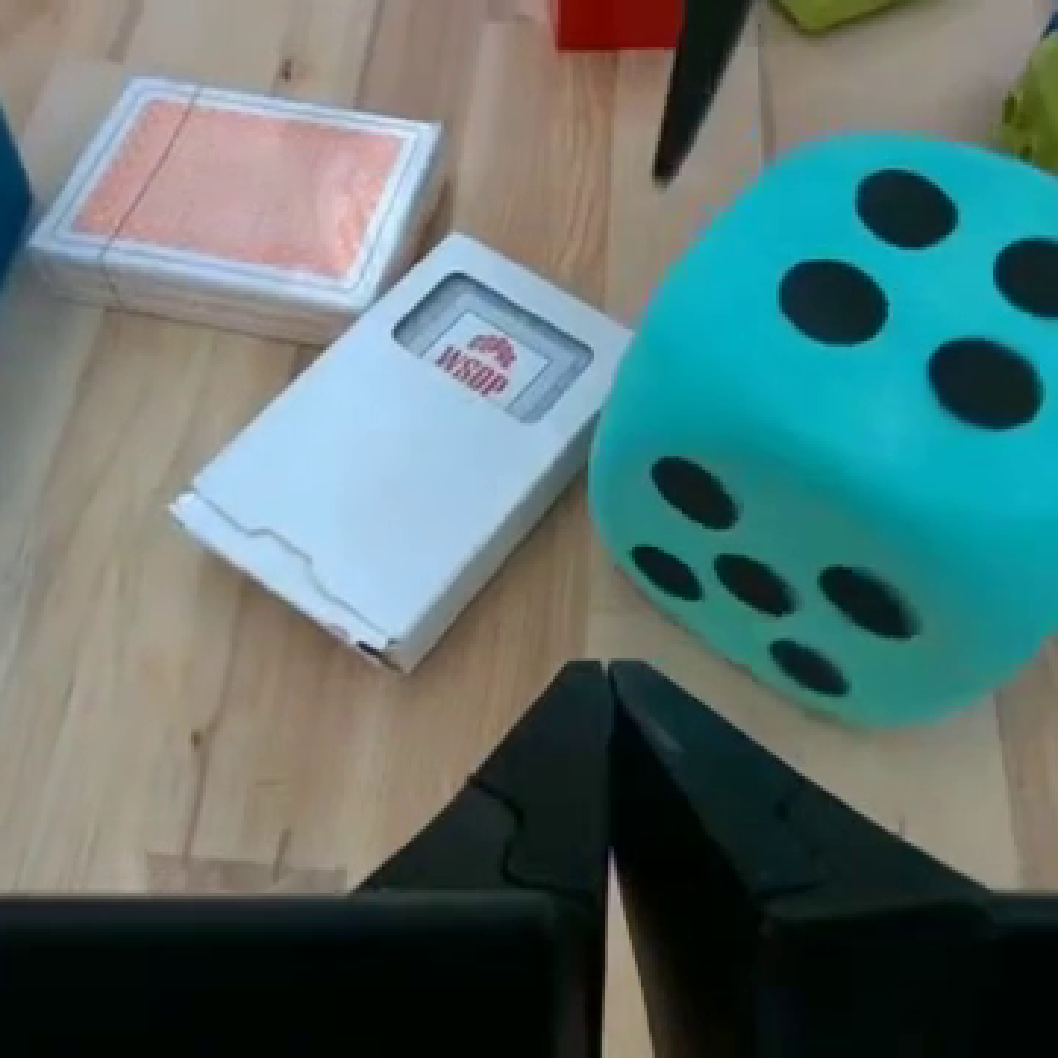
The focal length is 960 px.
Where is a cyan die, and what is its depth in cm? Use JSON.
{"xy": [897, 415], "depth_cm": 13.8}
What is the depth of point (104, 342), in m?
0.246
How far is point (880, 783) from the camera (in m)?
0.194
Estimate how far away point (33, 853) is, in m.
0.188
